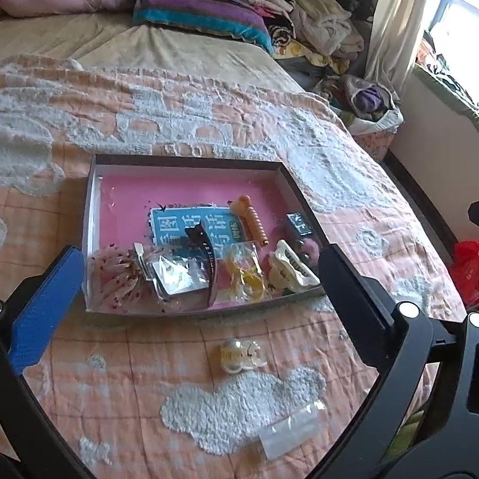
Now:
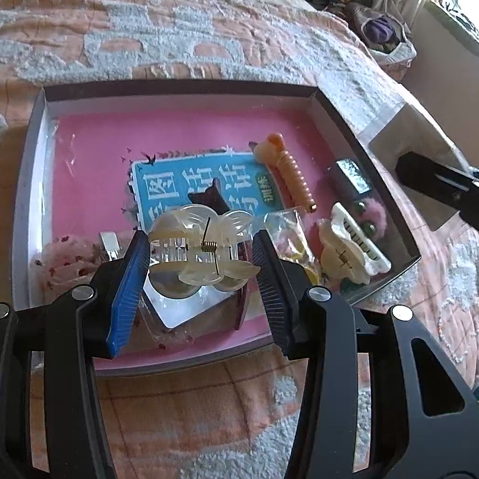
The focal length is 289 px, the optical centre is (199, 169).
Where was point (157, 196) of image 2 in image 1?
[165, 229]
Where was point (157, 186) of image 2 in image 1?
[165, 224]
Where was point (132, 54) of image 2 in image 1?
[151, 134]
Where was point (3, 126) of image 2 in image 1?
[63, 175]
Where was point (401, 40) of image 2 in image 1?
[389, 107]
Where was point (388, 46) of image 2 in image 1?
[376, 115]
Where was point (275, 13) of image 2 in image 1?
[264, 97]
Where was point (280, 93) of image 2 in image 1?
[255, 168]
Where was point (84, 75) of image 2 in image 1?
[119, 148]
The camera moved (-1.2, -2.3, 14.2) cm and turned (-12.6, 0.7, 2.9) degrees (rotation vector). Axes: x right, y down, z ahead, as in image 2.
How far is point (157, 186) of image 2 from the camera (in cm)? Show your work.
Same point in image 1: (165, 224)
Lens distortion: small
Without the rotation = (165, 224) rotated by (12.6, -0.7, -2.9) degrees = (163, 162)
Disparity in y = 162 - 186 = -24 px
Pixels from centre = 162 - 169 = -7 px
Depth = (focal length * move down - pixels from centre * move ahead) / disparity = (289 * (-2.3) - (-7) * 14.2) / (-24) = (-664.7 - (-99.4)) / (-24) = -565.3 / (-24) = 23.6 cm
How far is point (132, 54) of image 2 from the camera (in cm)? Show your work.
Same point in image 1: (151, 134)
Lens distortion: too large to triangulate
Depth ≈ 33.8 cm
